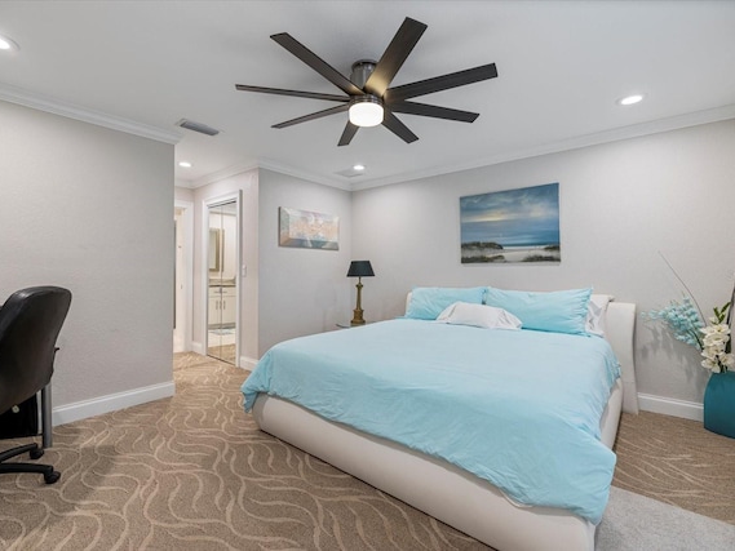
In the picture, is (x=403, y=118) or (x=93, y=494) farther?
(x=403, y=118)

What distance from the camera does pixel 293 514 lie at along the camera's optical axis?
1.78 meters

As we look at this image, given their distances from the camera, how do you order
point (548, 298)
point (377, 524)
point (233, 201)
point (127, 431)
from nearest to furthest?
point (377, 524) → point (127, 431) → point (548, 298) → point (233, 201)

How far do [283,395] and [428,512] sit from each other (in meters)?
1.14

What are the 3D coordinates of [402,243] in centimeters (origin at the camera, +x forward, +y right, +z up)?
(482, 47, 43)

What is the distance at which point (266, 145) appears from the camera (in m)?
3.70

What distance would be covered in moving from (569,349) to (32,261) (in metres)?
3.98

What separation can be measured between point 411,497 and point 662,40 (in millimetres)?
2835

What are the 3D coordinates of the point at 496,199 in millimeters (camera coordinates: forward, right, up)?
(3992, 1431, 846)

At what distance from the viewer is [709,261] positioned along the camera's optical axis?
2.94m

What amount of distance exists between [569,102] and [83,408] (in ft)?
14.8

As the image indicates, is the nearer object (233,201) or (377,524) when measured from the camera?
(377,524)

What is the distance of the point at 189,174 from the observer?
4.76m

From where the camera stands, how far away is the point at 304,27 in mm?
1922

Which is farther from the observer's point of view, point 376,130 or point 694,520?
point 376,130

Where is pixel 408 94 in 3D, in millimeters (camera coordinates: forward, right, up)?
(2060, 236, 1039)

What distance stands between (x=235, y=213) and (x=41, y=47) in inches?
98.4

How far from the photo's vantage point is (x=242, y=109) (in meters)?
2.87

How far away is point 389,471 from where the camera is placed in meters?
1.87

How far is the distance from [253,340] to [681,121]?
15.1ft

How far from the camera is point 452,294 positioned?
392cm

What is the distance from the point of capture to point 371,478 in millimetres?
1971

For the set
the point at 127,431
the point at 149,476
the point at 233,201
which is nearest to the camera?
the point at 149,476
